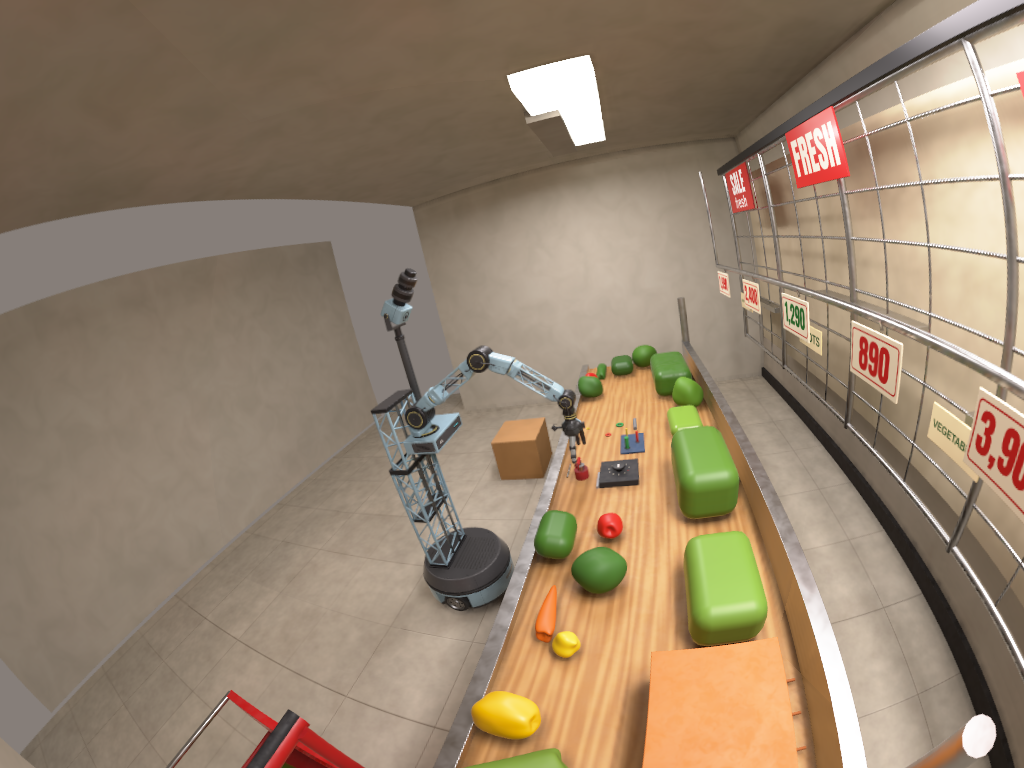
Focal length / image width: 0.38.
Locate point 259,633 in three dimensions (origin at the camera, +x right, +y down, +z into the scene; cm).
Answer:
(-195.4, 193.1, 210.4)

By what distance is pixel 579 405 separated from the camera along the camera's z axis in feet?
9.448

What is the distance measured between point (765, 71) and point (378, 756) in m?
4.861

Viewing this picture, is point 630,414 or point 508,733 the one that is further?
point 630,414

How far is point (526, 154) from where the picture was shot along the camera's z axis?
3.666 m

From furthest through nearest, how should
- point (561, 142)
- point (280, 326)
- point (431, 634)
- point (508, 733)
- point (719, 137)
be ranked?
point (280, 326)
point (719, 137)
point (561, 142)
point (431, 634)
point (508, 733)

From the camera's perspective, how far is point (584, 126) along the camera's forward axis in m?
2.706

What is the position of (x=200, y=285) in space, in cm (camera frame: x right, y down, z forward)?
(-367.3, -116.1, 342.4)

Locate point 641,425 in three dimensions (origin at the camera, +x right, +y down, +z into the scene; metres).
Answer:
(0.822, 0.263, 2.354)

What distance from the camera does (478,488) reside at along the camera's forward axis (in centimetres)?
371.3

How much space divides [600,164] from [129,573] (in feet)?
22.825

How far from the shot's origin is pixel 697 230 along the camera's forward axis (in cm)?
414.3

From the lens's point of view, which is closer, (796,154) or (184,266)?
(796,154)

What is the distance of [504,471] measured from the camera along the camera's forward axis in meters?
3.721

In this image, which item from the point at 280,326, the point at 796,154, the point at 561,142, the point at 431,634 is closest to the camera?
the point at 796,154

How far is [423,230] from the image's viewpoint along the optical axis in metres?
5.069

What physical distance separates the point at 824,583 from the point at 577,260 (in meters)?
4.305

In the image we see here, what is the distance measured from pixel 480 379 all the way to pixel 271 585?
390.8 centimetres

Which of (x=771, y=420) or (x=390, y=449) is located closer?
(x=771, y=420)

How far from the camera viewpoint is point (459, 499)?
3590 mm

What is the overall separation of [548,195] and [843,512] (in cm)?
459.4

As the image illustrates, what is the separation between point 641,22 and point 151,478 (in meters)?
5.321

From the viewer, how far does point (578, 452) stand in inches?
87.99
